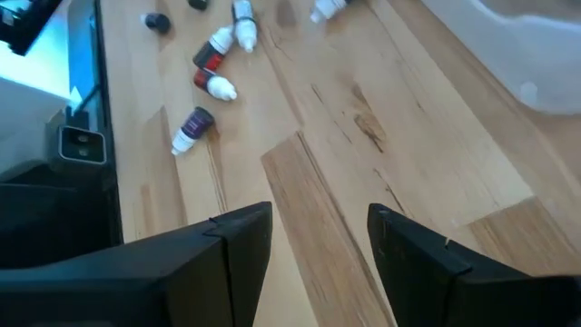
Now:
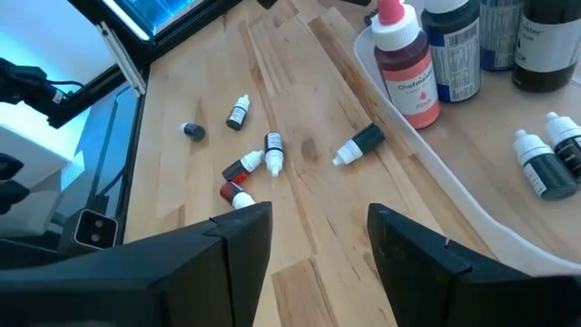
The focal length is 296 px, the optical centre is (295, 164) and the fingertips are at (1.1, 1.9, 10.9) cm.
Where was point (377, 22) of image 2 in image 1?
out of view
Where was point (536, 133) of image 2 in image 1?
out of view
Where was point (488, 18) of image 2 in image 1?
out of view
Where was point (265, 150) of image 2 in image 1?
[234, 23]
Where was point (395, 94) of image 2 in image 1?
out of view
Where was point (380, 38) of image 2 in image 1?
out of view
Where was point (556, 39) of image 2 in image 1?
out of view
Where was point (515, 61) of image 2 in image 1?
out of view
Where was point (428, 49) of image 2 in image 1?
out of view
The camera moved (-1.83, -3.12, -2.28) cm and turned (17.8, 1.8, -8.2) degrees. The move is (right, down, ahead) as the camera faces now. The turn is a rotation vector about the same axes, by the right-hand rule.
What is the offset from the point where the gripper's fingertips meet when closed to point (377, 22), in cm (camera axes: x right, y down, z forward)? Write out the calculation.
In image 1: out of view, so can't triangulate
Estimated depth: about 18.8 cm
Right of the camera = (x - centre x) * depth / focal length = (377 - 295) * 18.8 / 296 = 5.2 cm
Down from the camera = (y - centre y) * depth / focal length = (22 - 164) * 18.8 / 296 = -9.0 cm
Offset = (right, down, depth) - fingertips = (5.2, -9.0, 18.8) - (1.1, 1.9, 10.9) = (4.1, -10.9, 7.9) cm
Between the fingers? no
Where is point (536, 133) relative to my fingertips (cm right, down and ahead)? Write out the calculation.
In image 1: out of view, so can't triangulate
Estimated depth: about 20.3 cm
Right of the camera: about 16.7 cm
Down from the camera: about -2.1 cm
Offset = (right, down, depth) - fingertips = (16.7, -2.1, 20.3) - (1.1, 1.9, 10.9) = (15.6, -4.0, 9.4) cm
Between the fingers? no
